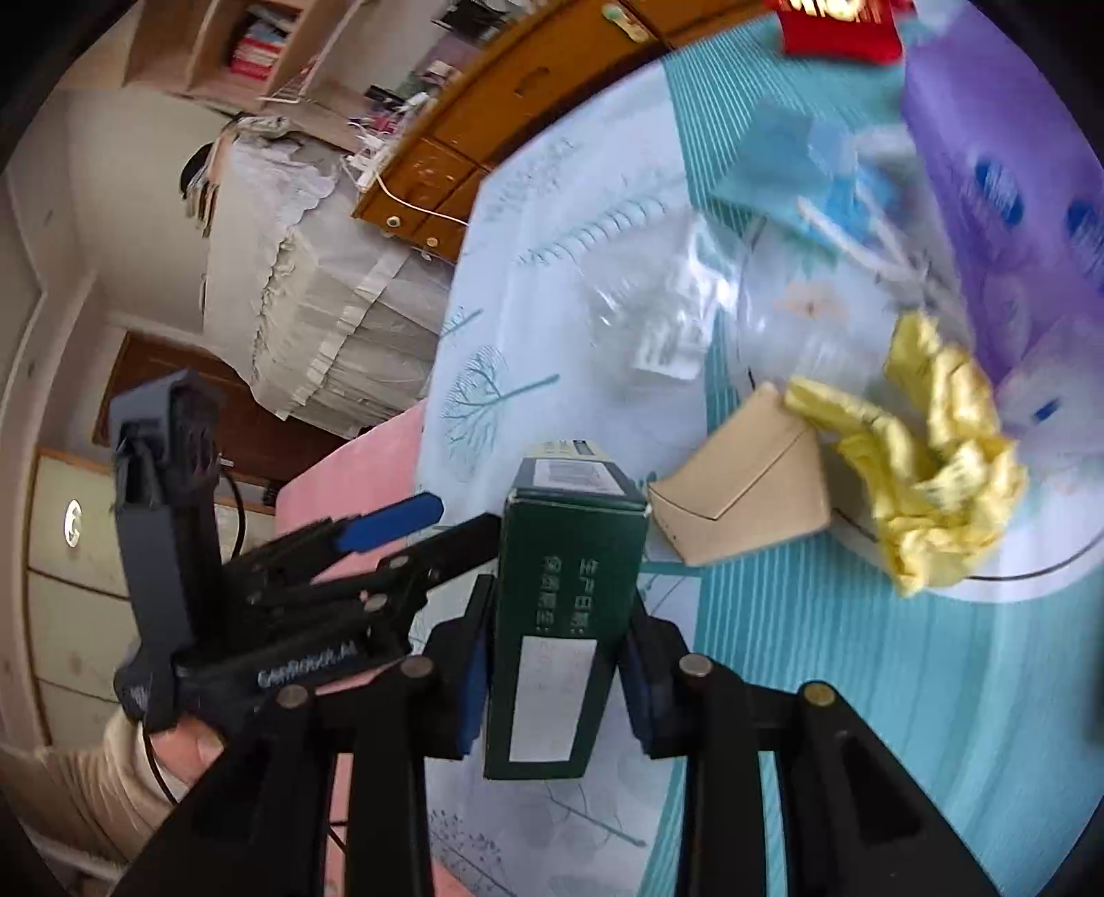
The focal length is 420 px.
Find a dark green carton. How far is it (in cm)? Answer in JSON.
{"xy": [577, 518], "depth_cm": 8.5}
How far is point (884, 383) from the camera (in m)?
0.107
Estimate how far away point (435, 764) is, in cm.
23.8
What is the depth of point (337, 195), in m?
0.886
